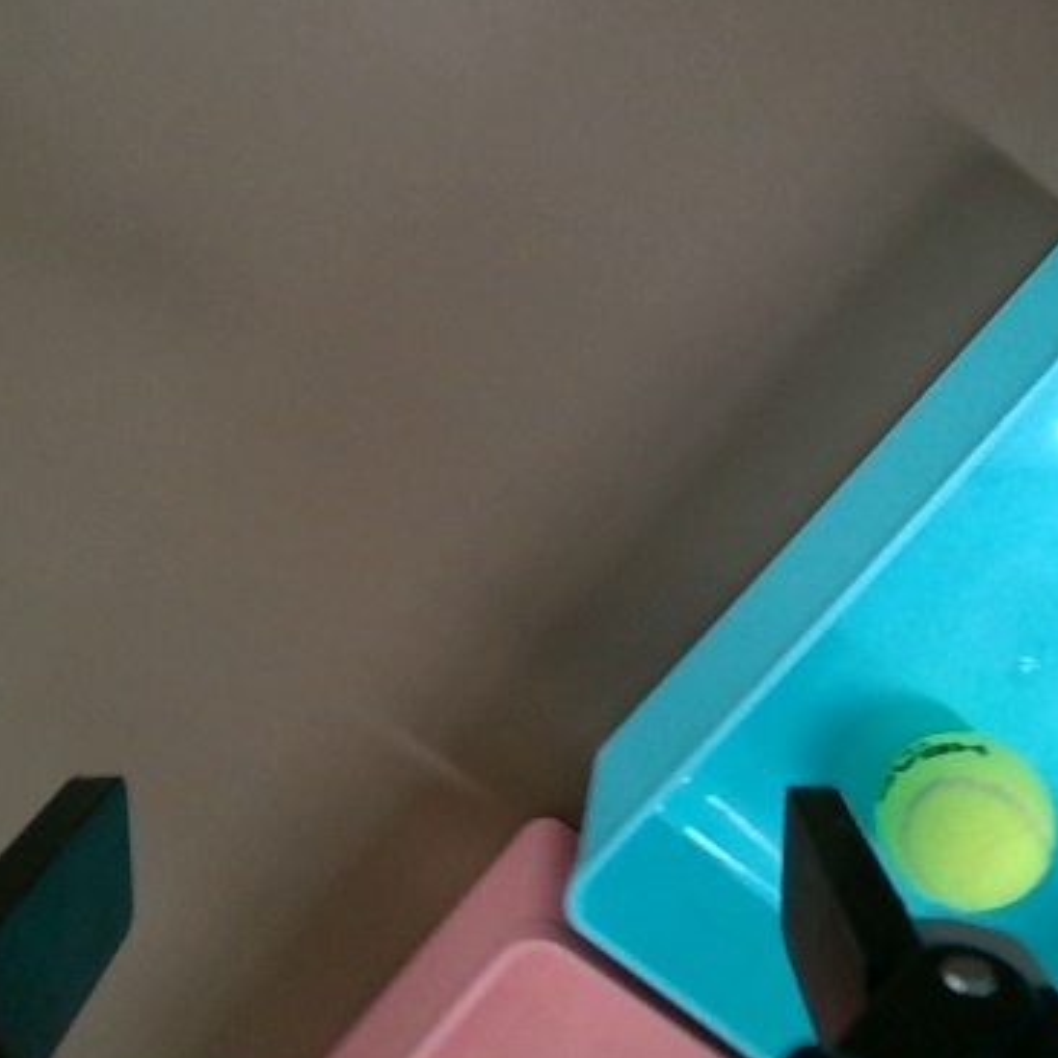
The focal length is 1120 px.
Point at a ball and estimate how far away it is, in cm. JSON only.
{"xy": [966, 822], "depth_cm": 40.7}
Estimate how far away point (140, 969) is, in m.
0.493
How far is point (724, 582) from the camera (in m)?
0.456
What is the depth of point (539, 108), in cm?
42.6
